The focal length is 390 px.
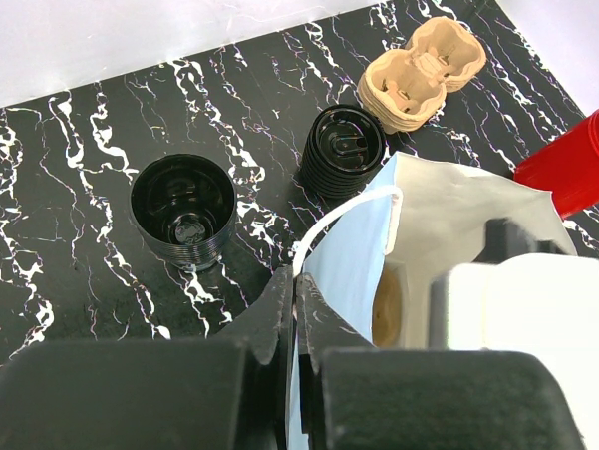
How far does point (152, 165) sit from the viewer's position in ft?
1.096

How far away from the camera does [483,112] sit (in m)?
0.627

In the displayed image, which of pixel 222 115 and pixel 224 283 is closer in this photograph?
pixel 224 283

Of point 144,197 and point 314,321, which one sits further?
point 144,197

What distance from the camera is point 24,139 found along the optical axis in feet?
1.535

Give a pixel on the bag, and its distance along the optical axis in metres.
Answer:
(346, 277), 0.232 metres

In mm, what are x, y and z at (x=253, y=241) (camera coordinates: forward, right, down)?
(479, -56, 21)

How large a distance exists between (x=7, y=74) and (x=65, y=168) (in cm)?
11.6

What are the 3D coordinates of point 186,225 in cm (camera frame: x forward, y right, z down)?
(41.8, -12.1, 0.1)

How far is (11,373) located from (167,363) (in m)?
0.013

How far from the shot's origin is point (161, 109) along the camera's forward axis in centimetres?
51.6

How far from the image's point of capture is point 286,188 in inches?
20.20

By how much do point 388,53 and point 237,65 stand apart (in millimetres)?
213

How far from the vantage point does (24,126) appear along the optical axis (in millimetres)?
473

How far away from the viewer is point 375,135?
460mm

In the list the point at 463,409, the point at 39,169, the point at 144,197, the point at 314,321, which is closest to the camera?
the point at 463,409

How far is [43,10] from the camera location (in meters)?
0.399

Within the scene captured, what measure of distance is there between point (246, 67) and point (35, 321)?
41.9 cm
